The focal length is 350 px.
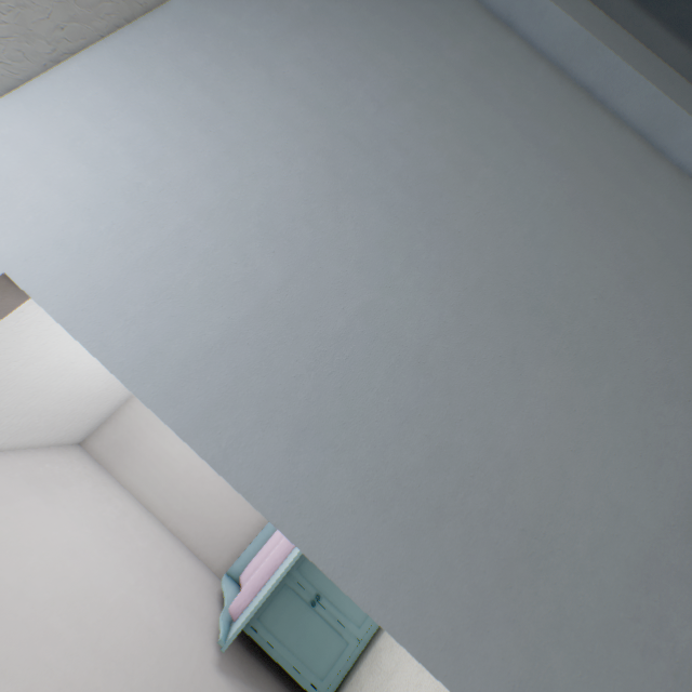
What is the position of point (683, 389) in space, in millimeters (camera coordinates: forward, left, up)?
(1023, -999, -130)

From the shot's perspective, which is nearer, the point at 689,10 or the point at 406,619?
the point at 406,619

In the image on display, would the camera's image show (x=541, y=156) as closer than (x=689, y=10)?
Yes

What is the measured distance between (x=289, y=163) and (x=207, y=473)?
2.58 metres

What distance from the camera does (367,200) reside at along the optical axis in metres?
1.01

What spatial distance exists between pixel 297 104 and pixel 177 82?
346 mm

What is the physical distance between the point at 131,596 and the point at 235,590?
31.4 inches

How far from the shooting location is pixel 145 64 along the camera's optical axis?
1002mm

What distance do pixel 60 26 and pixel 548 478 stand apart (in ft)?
5.72

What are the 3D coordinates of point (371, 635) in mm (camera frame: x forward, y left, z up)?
(2256, -166, -1886)

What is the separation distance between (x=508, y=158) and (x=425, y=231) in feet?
1.36

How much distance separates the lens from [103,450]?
2744mm

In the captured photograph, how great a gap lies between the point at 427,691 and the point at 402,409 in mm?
1731

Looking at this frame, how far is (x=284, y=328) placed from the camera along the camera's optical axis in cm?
89

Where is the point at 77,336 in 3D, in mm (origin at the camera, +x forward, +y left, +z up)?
(815, 633, 22)

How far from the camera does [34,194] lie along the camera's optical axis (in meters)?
0.87

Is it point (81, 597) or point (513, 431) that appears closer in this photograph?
point (513, 431)

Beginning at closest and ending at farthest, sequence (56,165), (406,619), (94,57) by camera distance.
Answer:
(406,619) < (56,165) < (94,57)

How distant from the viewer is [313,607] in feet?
7.36

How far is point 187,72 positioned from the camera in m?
1.02

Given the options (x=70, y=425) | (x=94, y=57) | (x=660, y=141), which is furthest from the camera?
(x=70, y=425)

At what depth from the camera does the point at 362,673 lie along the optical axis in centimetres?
215

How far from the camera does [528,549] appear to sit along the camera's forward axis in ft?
2.81
